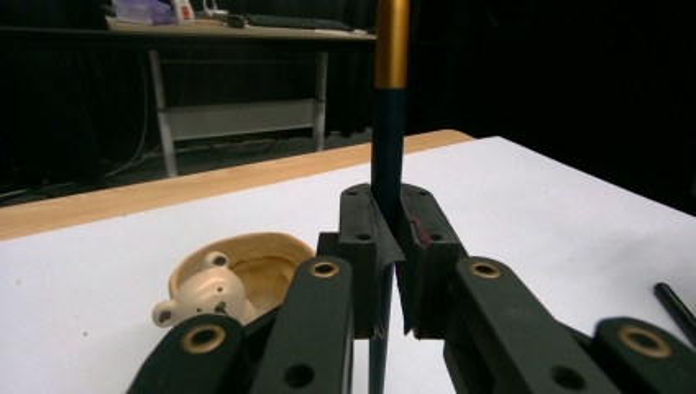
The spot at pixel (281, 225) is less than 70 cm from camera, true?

Yep

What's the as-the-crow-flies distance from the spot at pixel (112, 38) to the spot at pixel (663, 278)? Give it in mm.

About 1130 mm

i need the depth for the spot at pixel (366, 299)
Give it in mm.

About 78 mm

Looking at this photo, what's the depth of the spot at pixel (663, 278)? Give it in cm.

About 33.7 cm

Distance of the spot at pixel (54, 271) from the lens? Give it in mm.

About 270 mm

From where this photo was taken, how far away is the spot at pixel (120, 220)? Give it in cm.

About 32.9 cm

